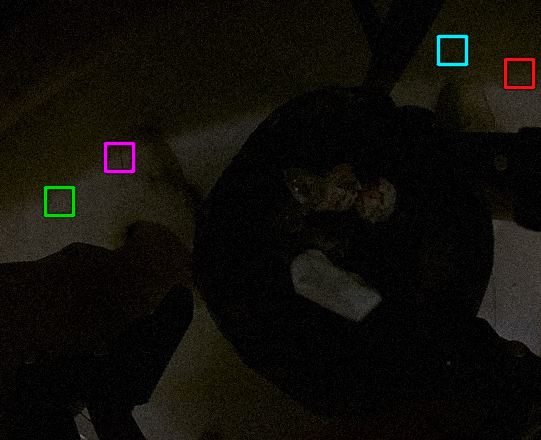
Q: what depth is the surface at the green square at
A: Approx. 405mm.
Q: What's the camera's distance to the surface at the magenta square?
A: Approx. 337mm.
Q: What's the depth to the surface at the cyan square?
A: Approx. 355mm.
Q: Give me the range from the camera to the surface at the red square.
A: Approx. 346mm.
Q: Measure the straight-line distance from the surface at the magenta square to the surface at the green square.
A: Approx. 189mm.
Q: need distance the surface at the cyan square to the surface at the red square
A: Approx. 167mm.
